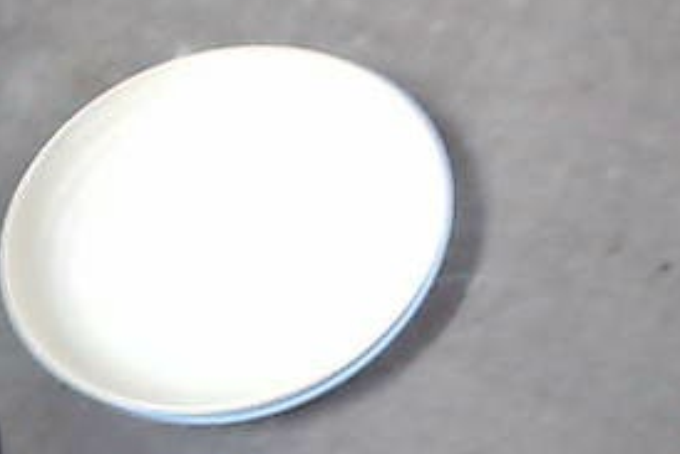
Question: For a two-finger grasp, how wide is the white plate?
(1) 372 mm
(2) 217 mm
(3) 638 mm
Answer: (2)

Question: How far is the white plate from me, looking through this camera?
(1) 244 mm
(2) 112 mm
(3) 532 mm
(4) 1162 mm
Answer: (3)

